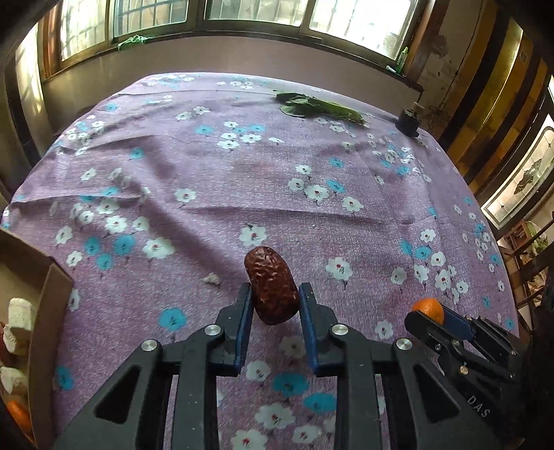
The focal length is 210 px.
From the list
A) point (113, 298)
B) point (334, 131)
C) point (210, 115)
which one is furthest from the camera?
point (334, 131)

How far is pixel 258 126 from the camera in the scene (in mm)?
291

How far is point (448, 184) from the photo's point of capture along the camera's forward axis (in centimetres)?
33.7

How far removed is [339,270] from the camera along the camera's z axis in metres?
0.180

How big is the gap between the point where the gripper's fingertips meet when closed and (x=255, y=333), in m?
0.039

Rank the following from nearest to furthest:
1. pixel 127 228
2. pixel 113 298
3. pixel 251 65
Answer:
pixel 113 298, pixel 127 228, pixel 251 65

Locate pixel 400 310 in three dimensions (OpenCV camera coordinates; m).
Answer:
(0.116, 0.073, 0.167)

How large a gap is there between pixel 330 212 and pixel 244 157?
11.9cm

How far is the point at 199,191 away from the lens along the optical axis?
0.200 m

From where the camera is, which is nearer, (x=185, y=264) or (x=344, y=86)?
(x=185, y=264)

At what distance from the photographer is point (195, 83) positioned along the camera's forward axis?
381 mm

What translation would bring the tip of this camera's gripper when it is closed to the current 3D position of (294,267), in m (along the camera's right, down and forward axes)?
(0.015, -0.007, 0.044)

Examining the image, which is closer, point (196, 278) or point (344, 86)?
point (196, 278)

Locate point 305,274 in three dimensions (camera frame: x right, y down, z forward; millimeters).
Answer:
(24, 34, 172)

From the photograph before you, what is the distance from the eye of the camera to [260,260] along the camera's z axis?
11.4cm

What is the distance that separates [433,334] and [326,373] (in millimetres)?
106

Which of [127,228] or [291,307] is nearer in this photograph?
[291,307]

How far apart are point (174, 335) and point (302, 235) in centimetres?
13.6

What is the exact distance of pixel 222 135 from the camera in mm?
263

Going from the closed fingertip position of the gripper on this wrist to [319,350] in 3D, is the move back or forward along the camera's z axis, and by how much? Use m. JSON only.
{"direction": "back", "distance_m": 0.060}

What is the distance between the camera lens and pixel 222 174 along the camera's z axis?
0.714 ft

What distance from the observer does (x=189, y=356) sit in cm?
6.2

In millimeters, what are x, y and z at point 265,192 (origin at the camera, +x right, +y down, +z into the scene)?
(-12, -42, 214)

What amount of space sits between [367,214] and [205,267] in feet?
0.580

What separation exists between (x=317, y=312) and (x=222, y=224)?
0.400ft

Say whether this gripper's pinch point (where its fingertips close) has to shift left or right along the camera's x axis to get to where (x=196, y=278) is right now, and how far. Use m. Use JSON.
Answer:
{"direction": "left", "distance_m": 0.061}

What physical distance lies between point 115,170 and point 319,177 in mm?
251
